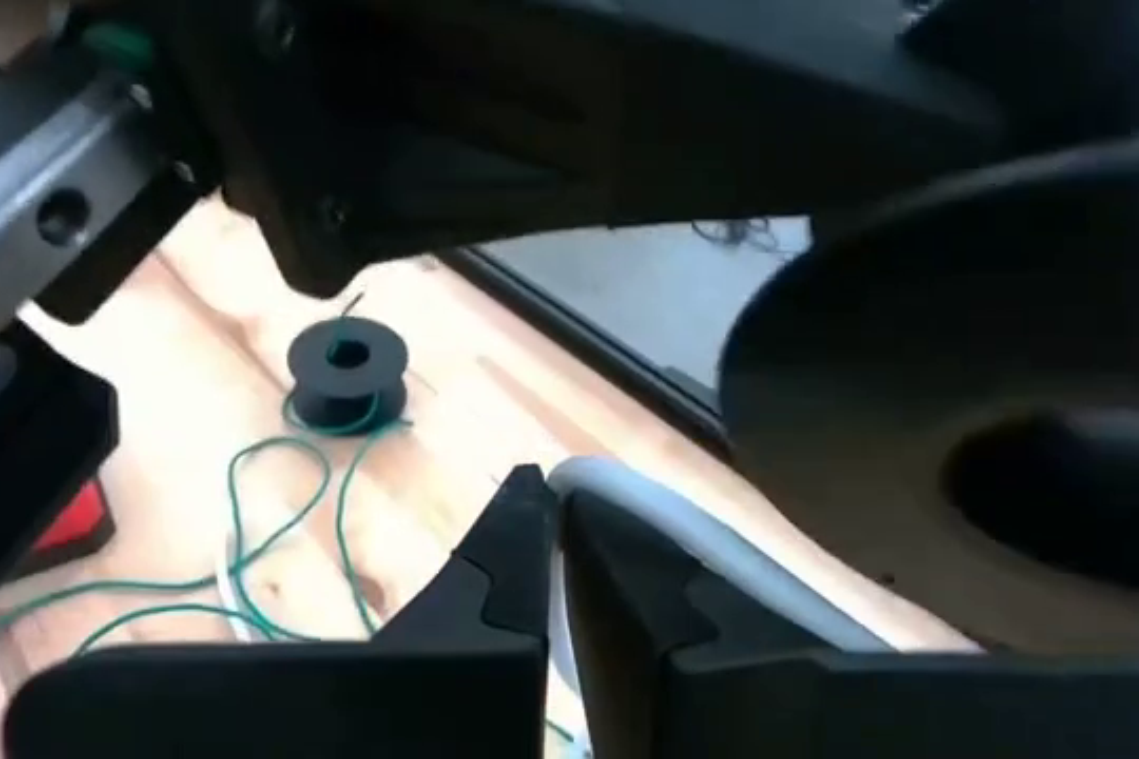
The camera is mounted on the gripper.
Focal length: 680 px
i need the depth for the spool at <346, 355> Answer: The spool at <346, 355> appears at a camera distance of 39.8cm.
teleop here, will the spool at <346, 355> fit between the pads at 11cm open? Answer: yes
